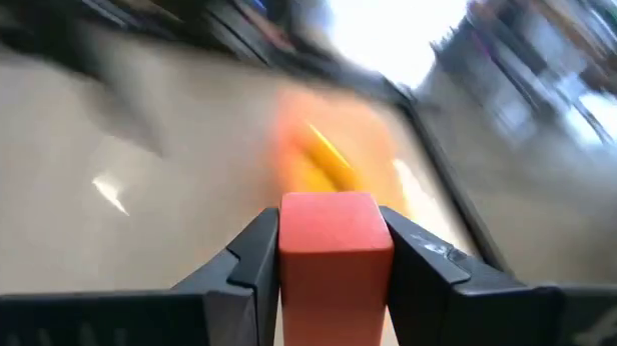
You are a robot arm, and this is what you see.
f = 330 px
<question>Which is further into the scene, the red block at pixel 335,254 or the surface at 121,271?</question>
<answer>surface at 121,271</answer>
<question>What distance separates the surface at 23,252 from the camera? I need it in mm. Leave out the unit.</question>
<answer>228</answer>
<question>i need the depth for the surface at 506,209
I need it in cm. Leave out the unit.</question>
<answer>202.1</answer>
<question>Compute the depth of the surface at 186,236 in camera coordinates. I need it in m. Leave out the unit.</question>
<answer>0.283</answer>
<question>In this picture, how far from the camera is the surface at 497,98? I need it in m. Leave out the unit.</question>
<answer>2.848</answer>
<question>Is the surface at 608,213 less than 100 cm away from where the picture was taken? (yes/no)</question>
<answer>no</answer>
